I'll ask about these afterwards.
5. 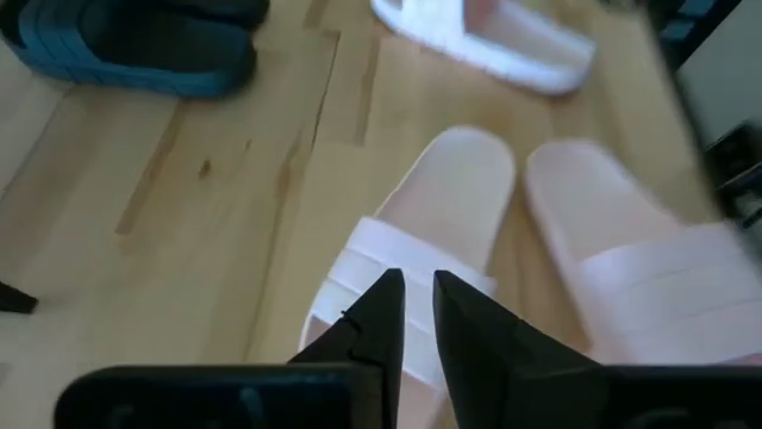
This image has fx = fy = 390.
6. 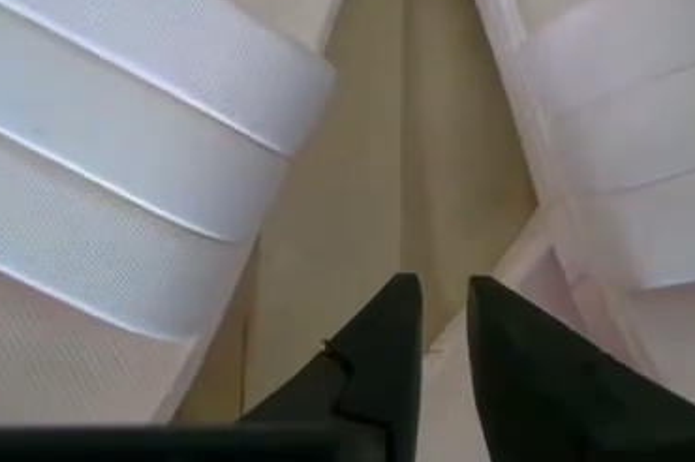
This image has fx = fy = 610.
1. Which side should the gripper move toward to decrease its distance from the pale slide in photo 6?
left
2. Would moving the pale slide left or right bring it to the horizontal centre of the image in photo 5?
left
